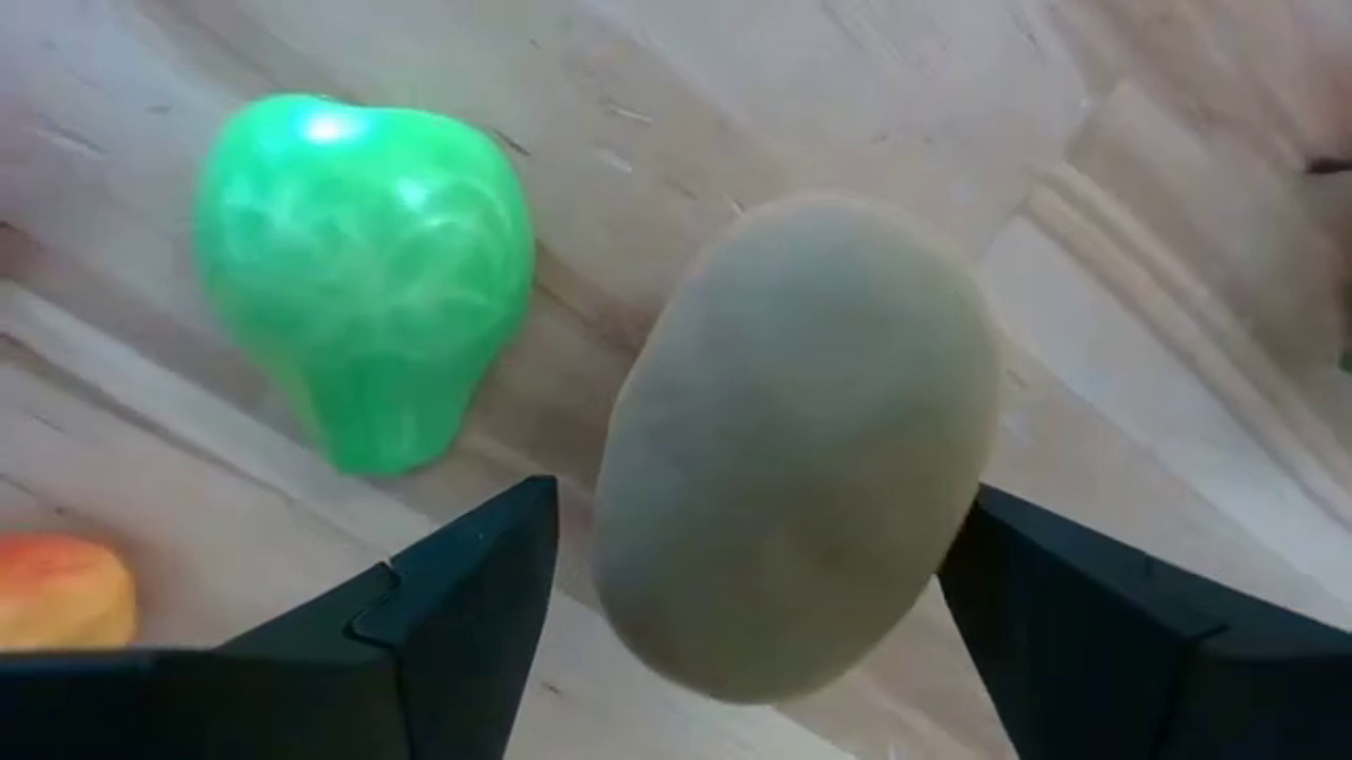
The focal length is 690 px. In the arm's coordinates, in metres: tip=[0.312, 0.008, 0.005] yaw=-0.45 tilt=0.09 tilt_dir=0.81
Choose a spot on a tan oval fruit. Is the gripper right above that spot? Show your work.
Tan oval fruit: pixel (805, 419)
Going straight down, the gripper lands at: (755, 496)
Error right in the picture ≈ 0.003 m
Error up in the picture ≈ 0.022 m
Picture right, in the arm's axes = (cos(yaw), sin(yaw)) = (cos(-0.45), sin(-0.45)) = (0.900, -0.435)
Picture up, in the arm's axes = (-sin(yaw), cos(yaw)) = (0.435, 0.900)
Move = error right · picture right + error up · picture up = 0.003 · (0.900, -0.435) + 0.022 · (0.435, 0.900) = (0.012, 0.018) m
Target = tip + move = (0.312, 0.008) + (0.012, 0.018) = (0.324, 0.026) m
Length of the move = √(0.012² + 0.018²) = 0.022 m
Lined up (within 0.02 m)? 0.022 ≥ 0.02, so no
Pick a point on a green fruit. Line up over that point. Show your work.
Green fruit: pixel (364, 241)
Going straight down, the gripper lands at: (755, 496)
Error right in the picture ≈ -0.054 m
Error up in the picture ≈ 0.041 m
Picture right, in the arm's axes = (cos(yaw), sin(yaw)) = (cos(-0.45), sin(-0.45)) = (0.900, -0.435)
Picture up, in the arm's axes = (-sin(yaw), cos(yaw)) = (0.435, 0.900)
Move = error right · picture right + error up · picture up = -0.054 · (0.900, -0.435) + 0.041 · (0.435, 0.900) = (-0.031, 0.060) m
Target = tip + move = (0.312, 0.008) + (-0.031, 0.060) = (0.281, 0.068) m
Length of the move = √((-0.031)² + 0.060²) = 0.068 m
Lined up before the move (within 0.02 m)? 0.068 ≥ 0.02, so no
